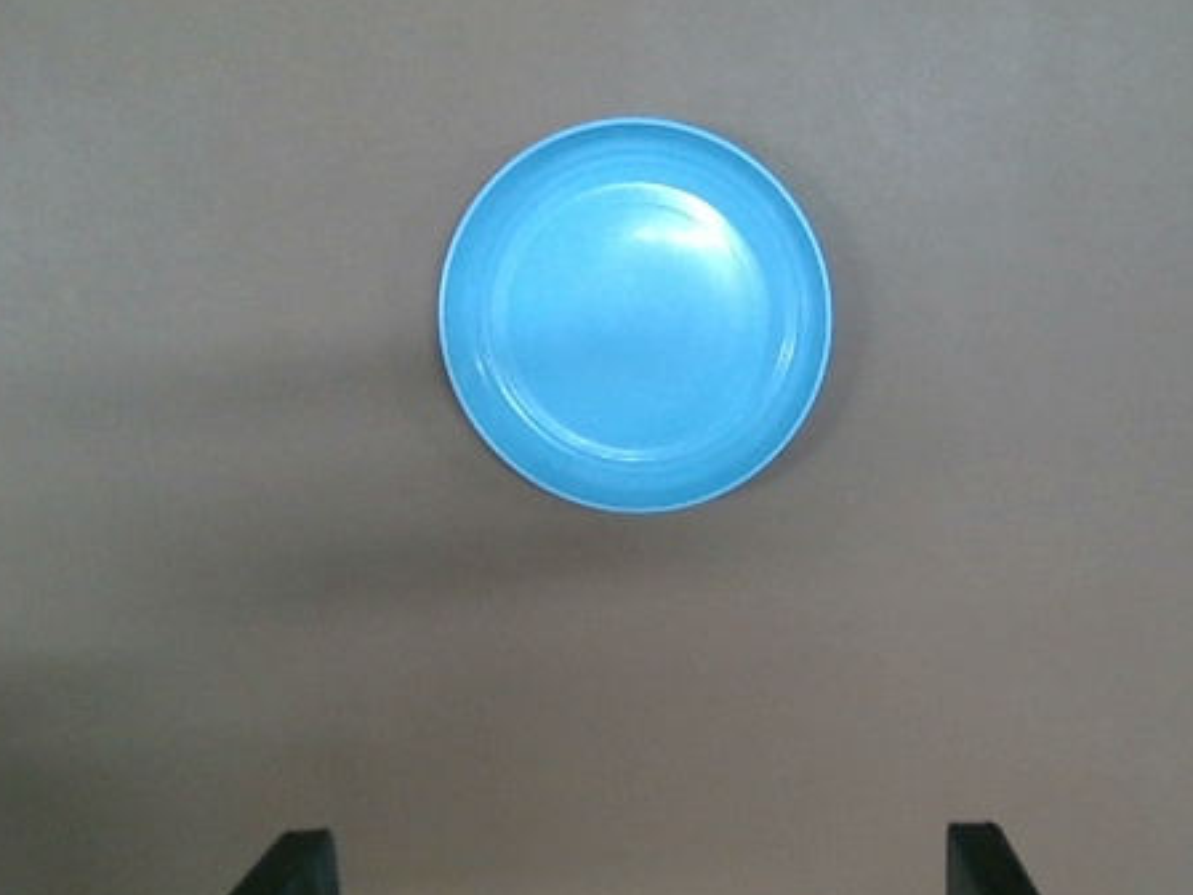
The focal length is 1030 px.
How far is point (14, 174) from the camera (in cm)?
52.3
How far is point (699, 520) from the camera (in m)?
0.564
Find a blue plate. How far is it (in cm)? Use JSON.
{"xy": [635, 275], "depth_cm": 53.0}
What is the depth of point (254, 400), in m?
0.549
